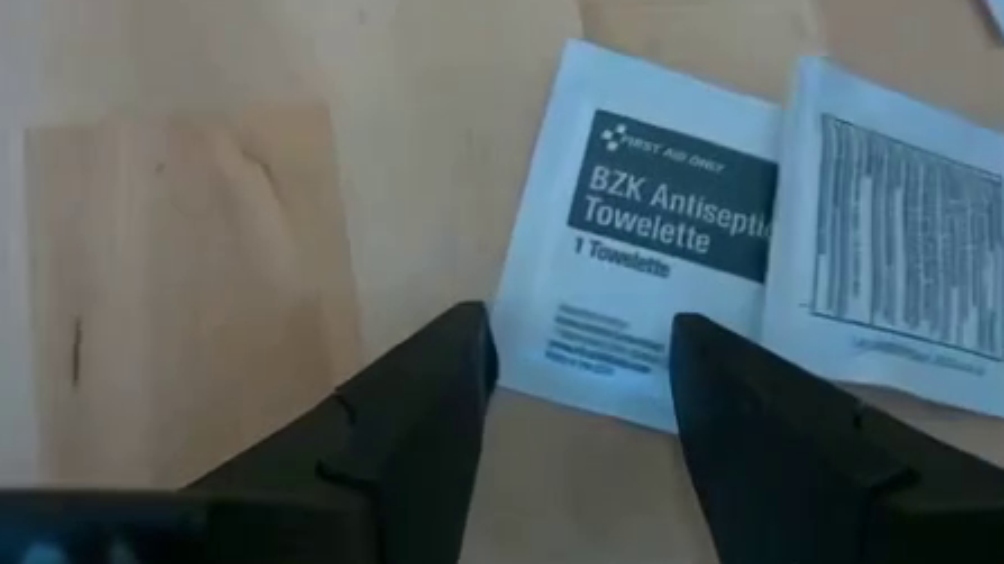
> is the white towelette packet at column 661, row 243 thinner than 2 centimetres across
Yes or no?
No.
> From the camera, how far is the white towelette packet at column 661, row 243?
11.6 centimetres.
